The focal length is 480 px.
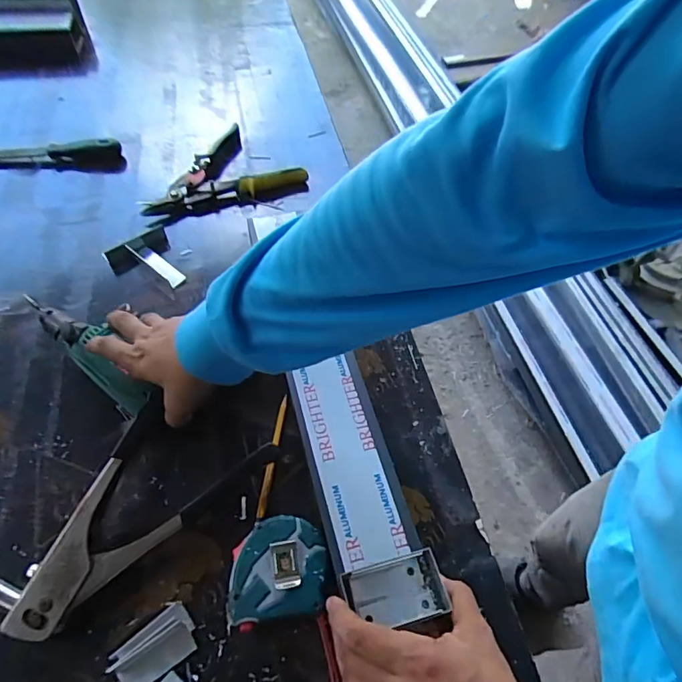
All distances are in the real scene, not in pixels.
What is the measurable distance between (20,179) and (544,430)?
51.57 inches

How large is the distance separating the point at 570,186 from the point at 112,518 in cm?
45.4

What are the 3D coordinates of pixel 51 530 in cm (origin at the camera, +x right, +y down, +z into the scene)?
(-26.6, 17.4, 43.8)

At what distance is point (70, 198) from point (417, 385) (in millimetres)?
566

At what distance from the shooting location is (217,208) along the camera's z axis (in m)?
0.70

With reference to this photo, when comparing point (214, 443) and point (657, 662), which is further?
point (214, 443)

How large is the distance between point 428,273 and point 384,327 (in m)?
0.06

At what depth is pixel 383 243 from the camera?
0.27 meters

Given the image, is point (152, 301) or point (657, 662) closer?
point (657, 662)

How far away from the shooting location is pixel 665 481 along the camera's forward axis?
12.71 inches

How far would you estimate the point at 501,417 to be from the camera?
1372mm

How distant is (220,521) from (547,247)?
0.37 metres

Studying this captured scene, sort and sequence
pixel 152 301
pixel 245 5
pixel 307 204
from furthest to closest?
1. pixel 245 5
2. pixel 307 204
3. pixel 152 301

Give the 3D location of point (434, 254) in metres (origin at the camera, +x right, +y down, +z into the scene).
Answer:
(0.053, -0.049, 0.267)

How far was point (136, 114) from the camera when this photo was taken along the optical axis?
82.3 centimetres

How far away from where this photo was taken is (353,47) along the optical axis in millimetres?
2444

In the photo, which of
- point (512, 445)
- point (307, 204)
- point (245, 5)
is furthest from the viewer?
point (512, 445)

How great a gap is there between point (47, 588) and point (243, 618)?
0.517 ft

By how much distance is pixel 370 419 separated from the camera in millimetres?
463

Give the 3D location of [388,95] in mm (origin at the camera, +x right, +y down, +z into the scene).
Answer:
(228, -1172, 2268)

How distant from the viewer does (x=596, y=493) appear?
0.58m

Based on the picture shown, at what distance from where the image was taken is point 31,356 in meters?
0.54

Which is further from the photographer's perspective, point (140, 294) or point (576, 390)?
point (576, 390)
